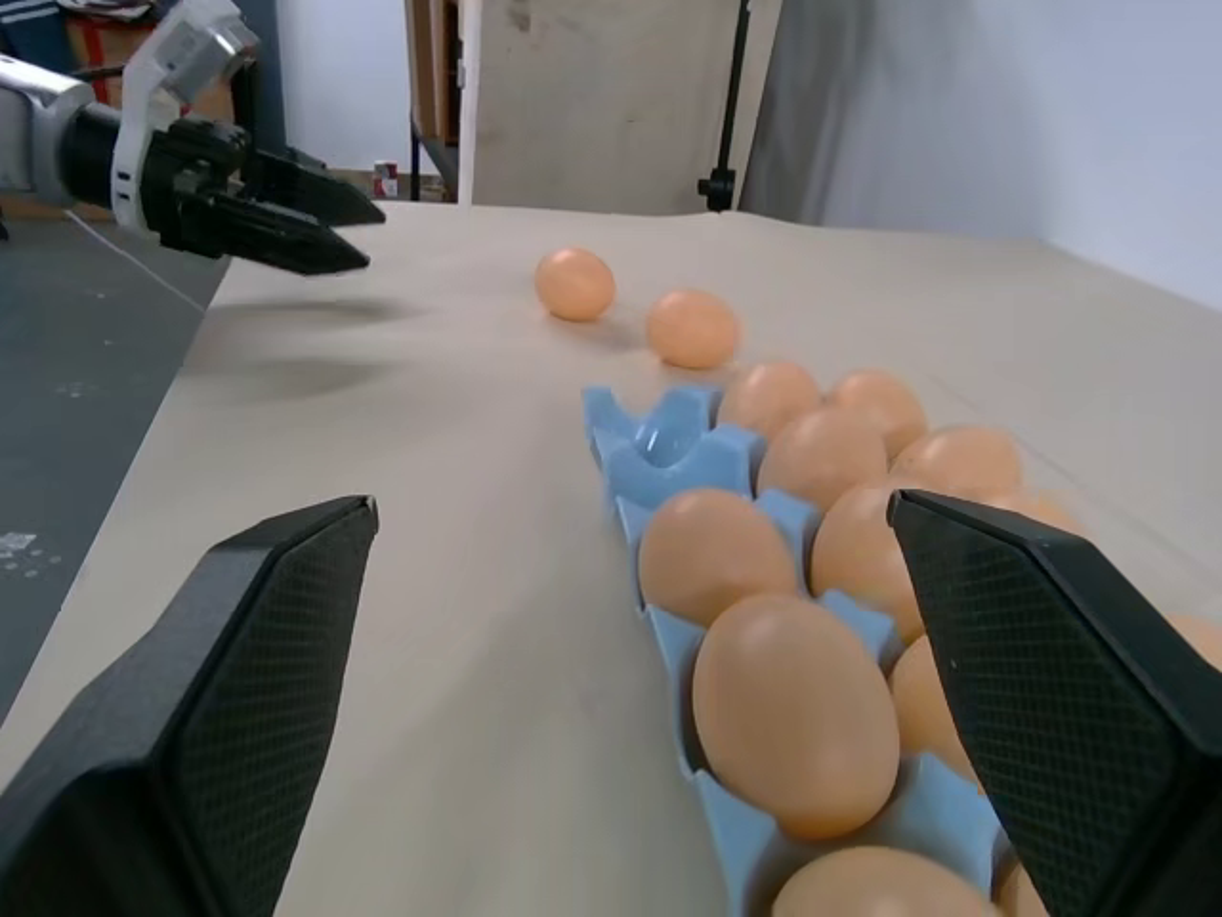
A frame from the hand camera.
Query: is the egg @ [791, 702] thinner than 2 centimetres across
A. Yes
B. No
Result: B. No
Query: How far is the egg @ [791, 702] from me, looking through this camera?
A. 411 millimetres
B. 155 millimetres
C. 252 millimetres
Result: B. 155 millimetres
